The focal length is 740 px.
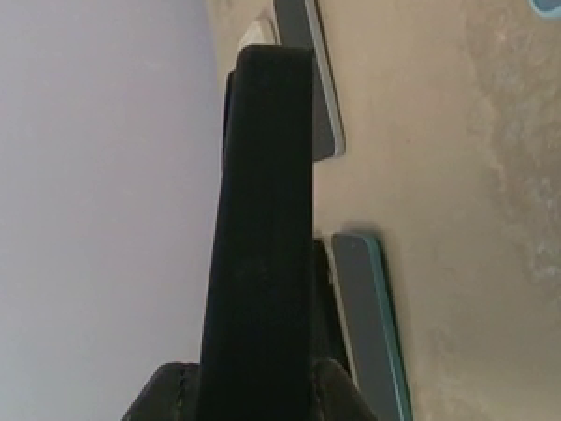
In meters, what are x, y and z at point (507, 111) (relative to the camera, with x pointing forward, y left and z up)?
(0.368, -0.113, 0.050)

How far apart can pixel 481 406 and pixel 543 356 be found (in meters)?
0.078

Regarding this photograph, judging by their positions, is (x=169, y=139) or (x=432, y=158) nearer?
(x=432, y=158)

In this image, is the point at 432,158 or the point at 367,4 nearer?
the point at 432,158

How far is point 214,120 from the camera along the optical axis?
2.900ft

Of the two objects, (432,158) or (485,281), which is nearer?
(485,281)

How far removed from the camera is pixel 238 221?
9.3 cm

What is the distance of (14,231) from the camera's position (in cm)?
80.8

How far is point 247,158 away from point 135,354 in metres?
0.782

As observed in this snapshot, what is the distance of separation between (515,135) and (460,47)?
6.1 cm

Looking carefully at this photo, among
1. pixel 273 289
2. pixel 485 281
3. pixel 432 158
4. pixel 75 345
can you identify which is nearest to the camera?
pixel 273 289

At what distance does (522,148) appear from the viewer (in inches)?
14.29

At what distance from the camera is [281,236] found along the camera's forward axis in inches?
3.64

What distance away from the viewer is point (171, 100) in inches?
34.20

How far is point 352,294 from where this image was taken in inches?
22.30

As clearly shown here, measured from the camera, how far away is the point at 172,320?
2.822 ft

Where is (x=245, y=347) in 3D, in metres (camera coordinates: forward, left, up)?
(0.084, 0.004, -0.015)

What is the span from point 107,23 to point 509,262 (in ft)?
2.014

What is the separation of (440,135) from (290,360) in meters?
0.362

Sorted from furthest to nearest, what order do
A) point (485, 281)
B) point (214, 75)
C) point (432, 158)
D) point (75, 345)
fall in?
point (214, 75) > point (75, 345) > point (432, 158) > point (485, 281)

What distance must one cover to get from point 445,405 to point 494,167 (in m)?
0.174

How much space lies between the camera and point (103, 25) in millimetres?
847

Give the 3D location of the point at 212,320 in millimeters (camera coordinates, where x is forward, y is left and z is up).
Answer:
(86, 8, -13)
